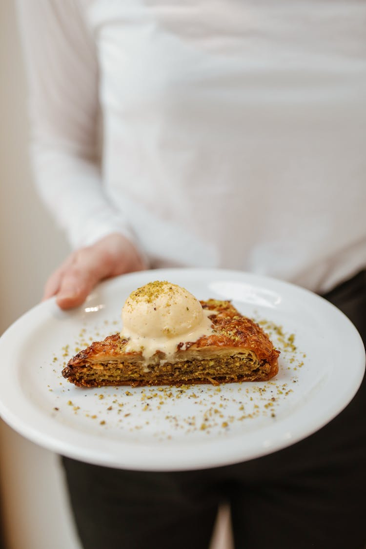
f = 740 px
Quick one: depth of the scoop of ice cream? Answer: Approximately 49.3 centimeters.
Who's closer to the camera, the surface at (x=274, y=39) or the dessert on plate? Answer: The dessert on plate is closest.
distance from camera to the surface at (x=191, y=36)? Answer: Approximately 58.6 centimeters.
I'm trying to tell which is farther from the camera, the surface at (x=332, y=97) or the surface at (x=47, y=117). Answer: Probably the surface at (x=47, y=117).
